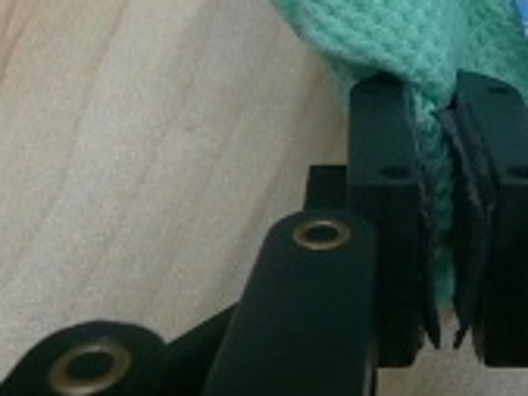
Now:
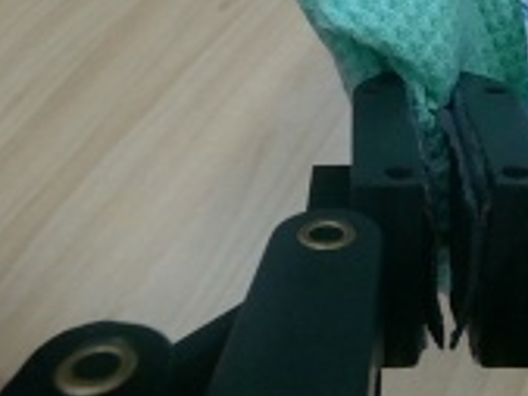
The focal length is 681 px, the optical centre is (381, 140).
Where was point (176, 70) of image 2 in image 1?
out of view
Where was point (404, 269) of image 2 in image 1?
on the gripper
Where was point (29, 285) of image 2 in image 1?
out of view
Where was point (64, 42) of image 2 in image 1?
out of view
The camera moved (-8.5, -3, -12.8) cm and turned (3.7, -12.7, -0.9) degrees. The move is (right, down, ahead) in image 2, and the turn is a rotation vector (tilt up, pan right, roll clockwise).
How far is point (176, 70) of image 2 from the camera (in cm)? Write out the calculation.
In image 1: out of view, so can't triangulate
Depth ≈ 31.1 cm
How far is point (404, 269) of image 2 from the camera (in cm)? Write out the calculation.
In image 1: it moves with the camera, so can't triangulate
Depth ≈ 8.1 cm
